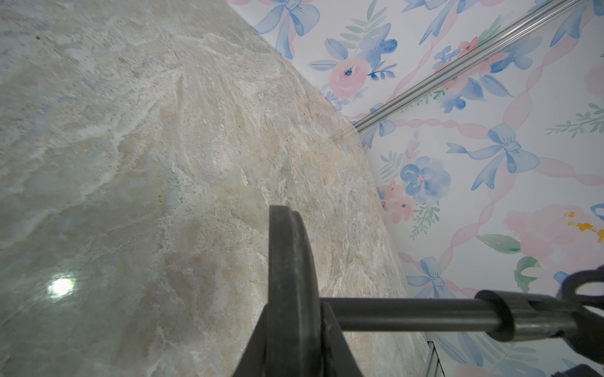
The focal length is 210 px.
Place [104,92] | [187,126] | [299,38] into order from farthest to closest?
[299,38], [187,126], [104,92]

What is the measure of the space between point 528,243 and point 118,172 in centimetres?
82.7

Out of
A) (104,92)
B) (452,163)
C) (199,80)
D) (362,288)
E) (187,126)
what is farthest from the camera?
(452,163)

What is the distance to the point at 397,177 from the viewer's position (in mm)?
764

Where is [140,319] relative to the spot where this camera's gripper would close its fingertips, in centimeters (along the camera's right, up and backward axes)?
(-10.6, -3.0, -4.6)

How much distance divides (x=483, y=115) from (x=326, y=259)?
2.252 ft

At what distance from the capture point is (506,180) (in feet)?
1.92

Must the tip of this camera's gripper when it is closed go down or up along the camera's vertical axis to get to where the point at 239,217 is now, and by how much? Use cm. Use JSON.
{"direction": "up", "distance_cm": 2.4}

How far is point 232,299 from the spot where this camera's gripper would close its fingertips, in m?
0.12

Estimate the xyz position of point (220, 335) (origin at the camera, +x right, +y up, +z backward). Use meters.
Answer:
(-0.065, -0.112, -0.176)

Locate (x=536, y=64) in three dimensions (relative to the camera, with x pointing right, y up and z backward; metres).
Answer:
(0.673, 0.338, -0.595)

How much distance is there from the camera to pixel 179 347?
0.15 meters

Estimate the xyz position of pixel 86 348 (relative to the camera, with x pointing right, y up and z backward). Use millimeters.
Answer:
(-120, -83, -118)

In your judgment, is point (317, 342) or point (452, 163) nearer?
point (317, 342)

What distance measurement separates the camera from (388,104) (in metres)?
0.80

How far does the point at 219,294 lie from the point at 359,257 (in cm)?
32.5

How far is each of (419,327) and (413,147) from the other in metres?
0.76

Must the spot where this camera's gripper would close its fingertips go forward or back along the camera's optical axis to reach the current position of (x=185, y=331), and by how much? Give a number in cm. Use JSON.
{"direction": "forward", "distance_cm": 6.3}

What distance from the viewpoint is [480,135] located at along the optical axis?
25.25 inches

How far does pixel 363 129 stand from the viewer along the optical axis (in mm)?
864

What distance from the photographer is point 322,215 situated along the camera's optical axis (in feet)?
1.25

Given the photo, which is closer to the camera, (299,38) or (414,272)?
(299,38)

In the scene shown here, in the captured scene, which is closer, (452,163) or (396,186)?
(452,163)

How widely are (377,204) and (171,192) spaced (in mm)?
614

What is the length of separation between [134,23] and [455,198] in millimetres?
802

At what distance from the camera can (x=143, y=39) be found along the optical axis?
0.22 metres

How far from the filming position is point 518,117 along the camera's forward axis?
59.6cm
